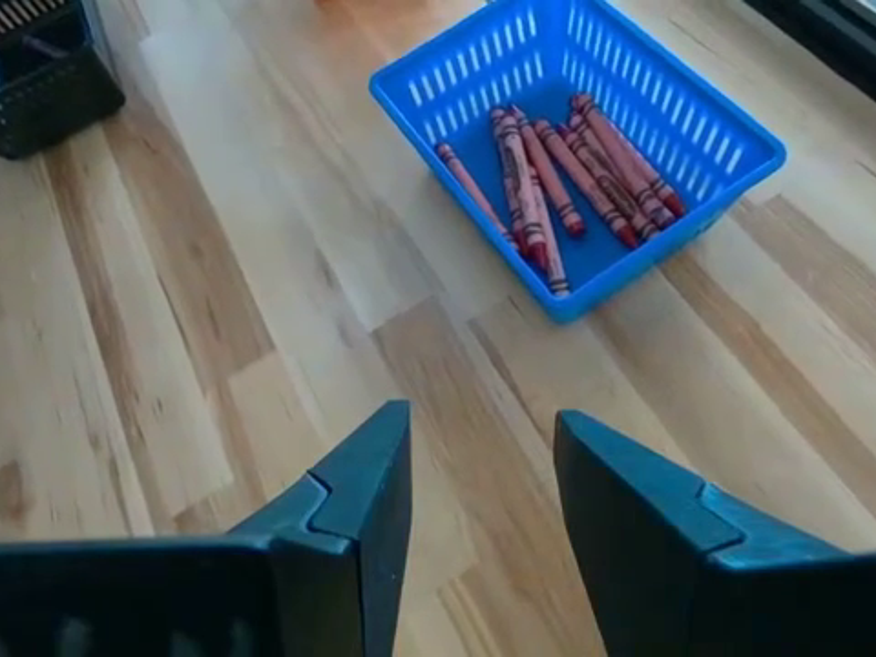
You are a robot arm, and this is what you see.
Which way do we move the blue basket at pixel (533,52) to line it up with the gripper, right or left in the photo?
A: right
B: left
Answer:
B
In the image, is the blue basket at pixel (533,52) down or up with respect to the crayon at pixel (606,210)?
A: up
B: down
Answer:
A
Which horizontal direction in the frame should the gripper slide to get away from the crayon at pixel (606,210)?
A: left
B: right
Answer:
A
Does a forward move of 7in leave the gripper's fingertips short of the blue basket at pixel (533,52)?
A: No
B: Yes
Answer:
B
